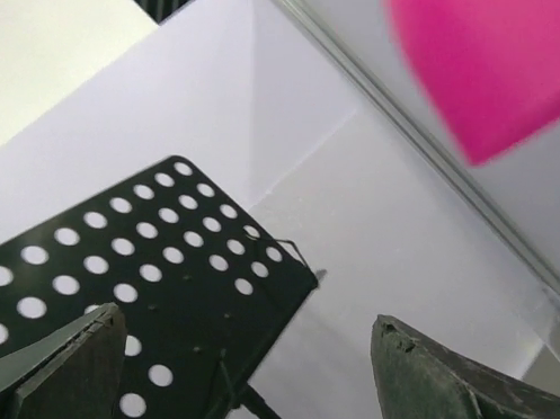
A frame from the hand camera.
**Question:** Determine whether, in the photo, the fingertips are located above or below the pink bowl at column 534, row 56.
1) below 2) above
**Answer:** 1) below

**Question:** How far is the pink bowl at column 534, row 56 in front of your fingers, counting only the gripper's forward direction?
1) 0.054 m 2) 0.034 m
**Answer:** 1) 0.054 m

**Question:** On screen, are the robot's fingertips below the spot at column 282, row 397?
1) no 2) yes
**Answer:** 1) no

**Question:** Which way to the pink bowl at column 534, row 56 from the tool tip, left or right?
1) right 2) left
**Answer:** 1) right

